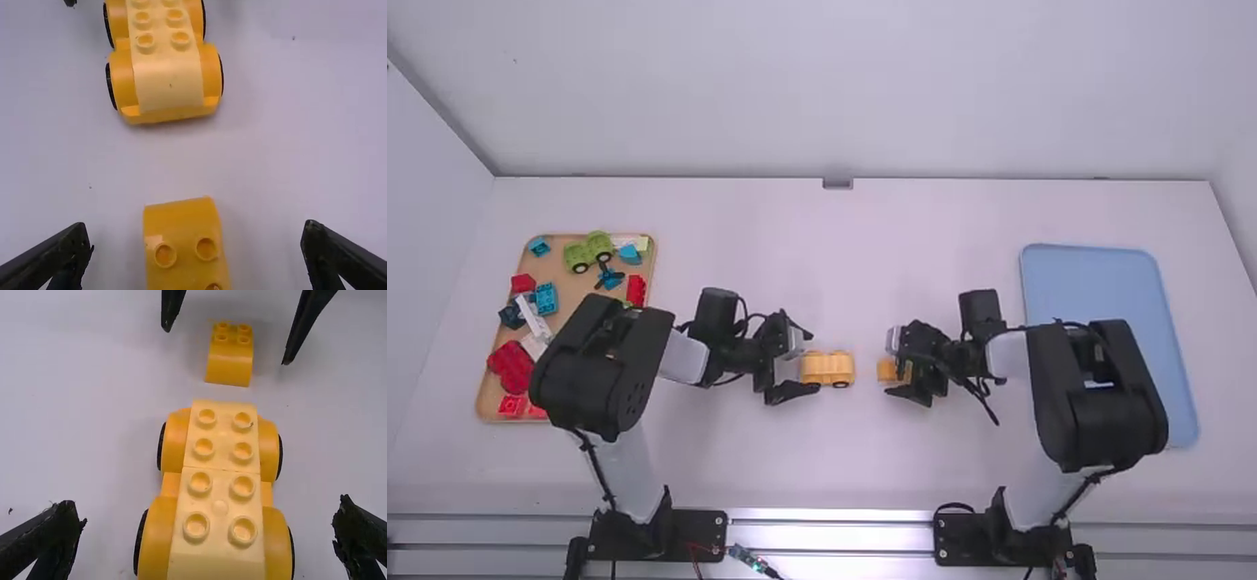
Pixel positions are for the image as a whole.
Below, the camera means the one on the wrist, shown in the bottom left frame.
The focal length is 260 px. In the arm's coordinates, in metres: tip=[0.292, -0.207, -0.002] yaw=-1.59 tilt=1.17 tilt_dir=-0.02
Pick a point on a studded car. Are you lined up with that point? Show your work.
Studded car: at (219, 499)
Going straight down, the gripper lands at: (205, 518)
Gap right in the image: about 0.006 m
Gap up in the image: about 0.007 m
Image right, in the arm's axes = (cos(yaw), sin(yaw)) = (cos(-1.59), sin(-1.59)) = (-0.019, -1.000)
Image up, in the arm's axes = (-sin(yaw), cos(yaw)) = (1.000, -0.019)
Move = gap right * image right + gap up * image up = 0.006 * (-0.019, -1.000) + 0.007 * (1.000, -0.019) = (0.007, -0.006) m
Target = tip + move = (0.292, -0.207) + (0.007, -0.006) = (0.299, -0.213) m
Length of the move = sqrt(0.007^2 + (-0.006)^2) = 0.009 m
Lined up (within 0.02 m)? 0.009 < 0.02, so yes
